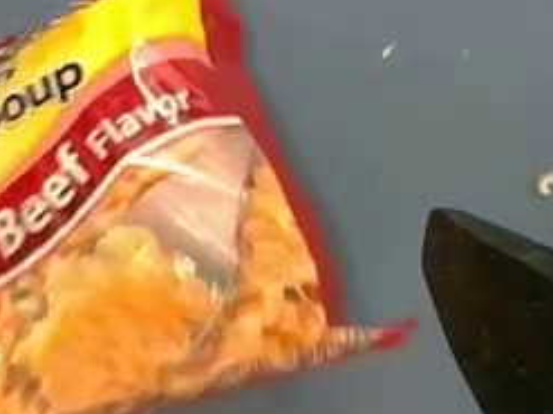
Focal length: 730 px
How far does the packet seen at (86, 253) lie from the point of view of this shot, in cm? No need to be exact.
15 cm
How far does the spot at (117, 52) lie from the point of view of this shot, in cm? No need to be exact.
16 cm
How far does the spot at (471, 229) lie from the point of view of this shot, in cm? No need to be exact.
11 cm
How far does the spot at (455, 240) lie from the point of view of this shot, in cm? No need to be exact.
11 cm
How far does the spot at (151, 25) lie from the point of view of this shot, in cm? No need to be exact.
16 cm
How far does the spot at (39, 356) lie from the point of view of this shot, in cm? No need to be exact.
15 cm
